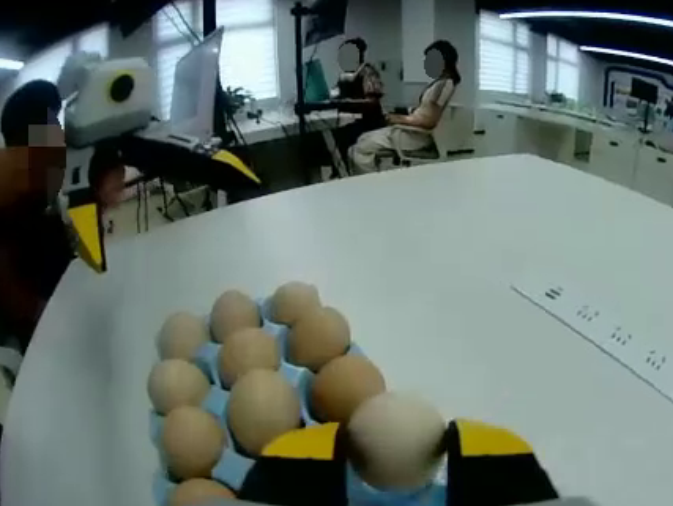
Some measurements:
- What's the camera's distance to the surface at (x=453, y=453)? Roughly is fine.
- About 82 millimeters
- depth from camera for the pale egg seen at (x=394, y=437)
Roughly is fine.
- About 94 millimeters
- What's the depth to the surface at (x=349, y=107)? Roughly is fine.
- About 2157 millimeters
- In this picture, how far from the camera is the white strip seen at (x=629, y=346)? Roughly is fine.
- About 191 millimeters
